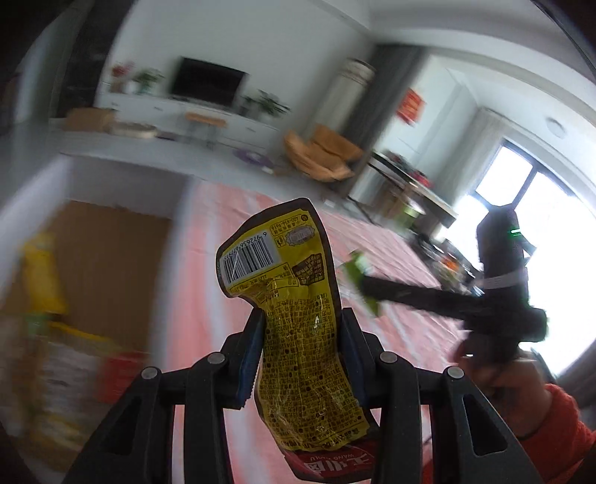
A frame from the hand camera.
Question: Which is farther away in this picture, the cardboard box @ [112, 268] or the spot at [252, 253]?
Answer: the cardboard box @ [112, 268]

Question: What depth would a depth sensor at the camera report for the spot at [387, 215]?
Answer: around 2.45 m

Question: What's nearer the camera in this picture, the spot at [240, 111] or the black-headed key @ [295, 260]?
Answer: not visible

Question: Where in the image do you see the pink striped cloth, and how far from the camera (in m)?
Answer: [209, 261], 0.38 m

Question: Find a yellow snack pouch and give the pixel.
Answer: [298, 328]

